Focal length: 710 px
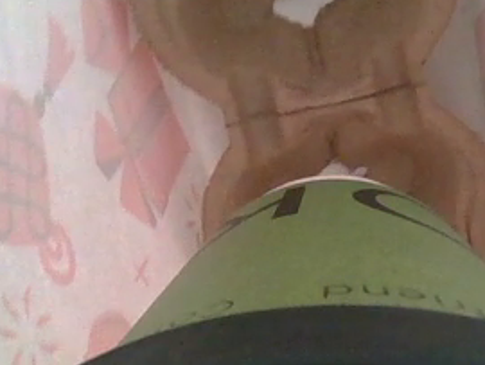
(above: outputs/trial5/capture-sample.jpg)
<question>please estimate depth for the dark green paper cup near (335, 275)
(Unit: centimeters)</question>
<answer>approx. 7.8 cm</answer>
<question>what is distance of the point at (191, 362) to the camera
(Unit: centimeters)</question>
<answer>approx. 5.6 cm</answer>
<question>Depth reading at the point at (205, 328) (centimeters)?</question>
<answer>approx. 6.1 cm</answer>
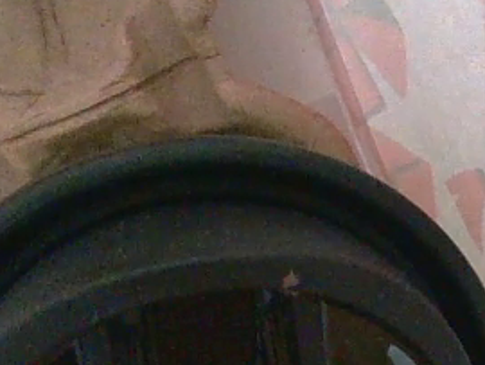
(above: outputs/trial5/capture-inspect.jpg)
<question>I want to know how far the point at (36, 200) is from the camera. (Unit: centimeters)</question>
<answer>approx. 9.7 cm</answer>
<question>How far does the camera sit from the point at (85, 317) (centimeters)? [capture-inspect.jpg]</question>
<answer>approx. 8.5 cm</answer>
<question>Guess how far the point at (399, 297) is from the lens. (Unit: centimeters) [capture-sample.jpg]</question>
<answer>approx. 7.1 cm</answer>
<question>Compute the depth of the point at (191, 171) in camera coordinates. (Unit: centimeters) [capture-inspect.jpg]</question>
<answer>approx. 10.0 cm</answer>
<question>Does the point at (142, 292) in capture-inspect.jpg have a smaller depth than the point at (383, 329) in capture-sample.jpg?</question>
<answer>no</answer>
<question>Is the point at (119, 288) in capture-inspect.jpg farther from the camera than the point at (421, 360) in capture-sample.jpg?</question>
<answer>yes</answer>
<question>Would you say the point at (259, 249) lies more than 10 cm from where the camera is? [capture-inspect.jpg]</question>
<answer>no</answer>
